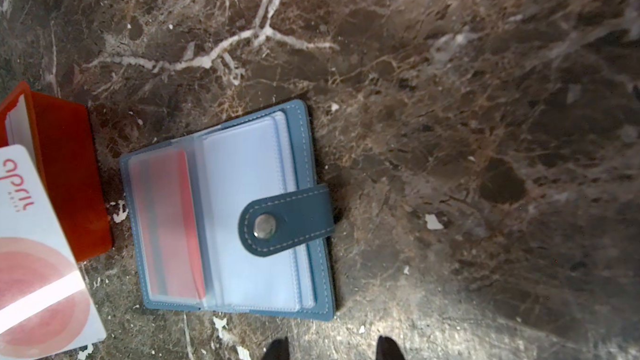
Relative to the cards seen at 13,121, does the gripper go toward or away from it when sliding slightly right in the camera's view?

away from

Which sideways error, left or right from the camera's view, does the gripper have when the held credit card seen at 3,243 is the reference?

right

